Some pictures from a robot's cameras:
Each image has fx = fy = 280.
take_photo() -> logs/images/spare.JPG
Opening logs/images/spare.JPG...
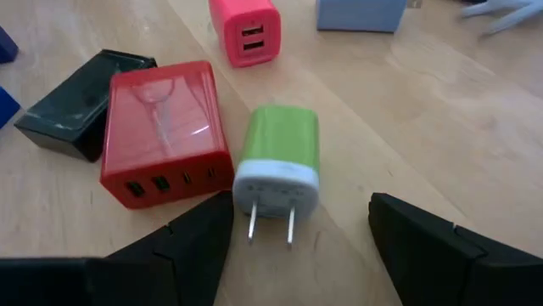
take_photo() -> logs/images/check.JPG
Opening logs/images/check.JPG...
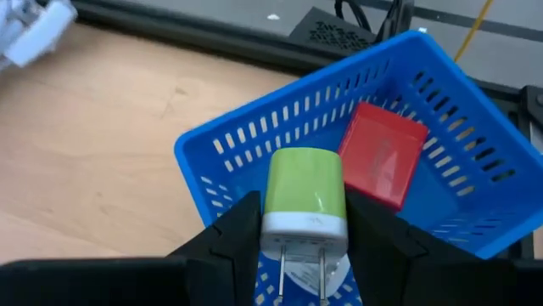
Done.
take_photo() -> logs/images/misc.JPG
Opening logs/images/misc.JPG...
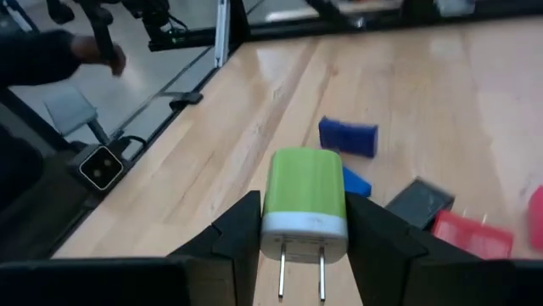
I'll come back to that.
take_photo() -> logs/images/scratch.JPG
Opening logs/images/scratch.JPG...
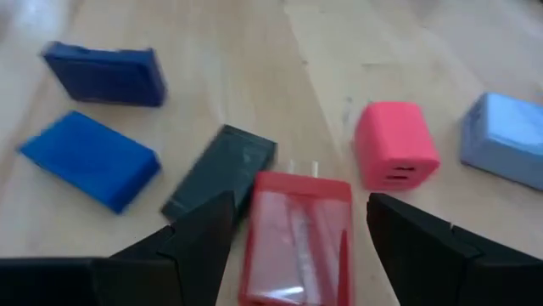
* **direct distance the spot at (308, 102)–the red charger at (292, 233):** 11.0 cm
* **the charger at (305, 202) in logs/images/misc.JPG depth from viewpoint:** 8.4 cm
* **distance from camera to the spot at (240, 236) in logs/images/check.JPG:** 6.7 cm
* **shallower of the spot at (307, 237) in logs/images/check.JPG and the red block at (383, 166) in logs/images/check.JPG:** the spot at (307, 237) in logs/images/check.JPG
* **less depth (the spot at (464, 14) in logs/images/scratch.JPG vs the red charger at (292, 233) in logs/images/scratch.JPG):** the red charger at (292, 233) in logs/images/scratch.JPG
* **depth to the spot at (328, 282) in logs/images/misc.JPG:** 21.2 cm
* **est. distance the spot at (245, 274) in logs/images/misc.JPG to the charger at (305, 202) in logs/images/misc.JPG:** 2.7 cm
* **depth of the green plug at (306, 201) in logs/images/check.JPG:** 8.6 cm
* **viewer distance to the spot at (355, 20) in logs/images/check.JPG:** 118.9 cm
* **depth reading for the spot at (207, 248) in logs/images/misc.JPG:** 6.1 cm
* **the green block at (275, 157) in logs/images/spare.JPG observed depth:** 8.7 cm
